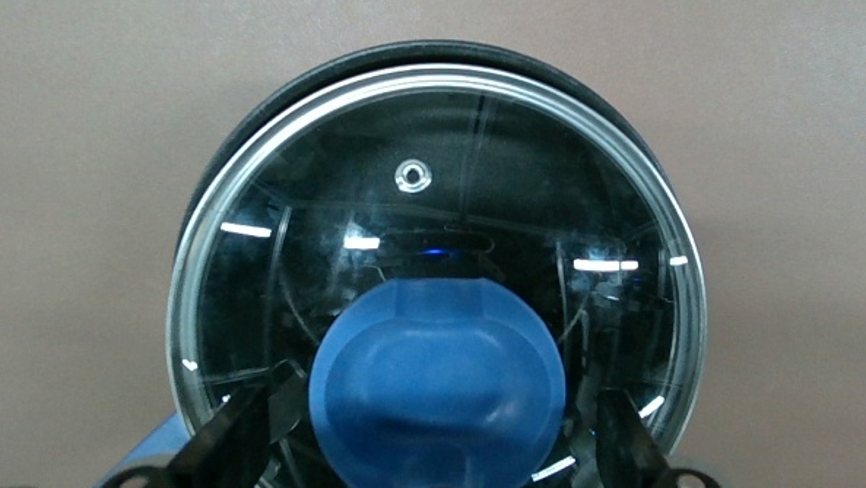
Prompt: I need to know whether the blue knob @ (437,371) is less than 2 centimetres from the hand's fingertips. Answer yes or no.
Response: no

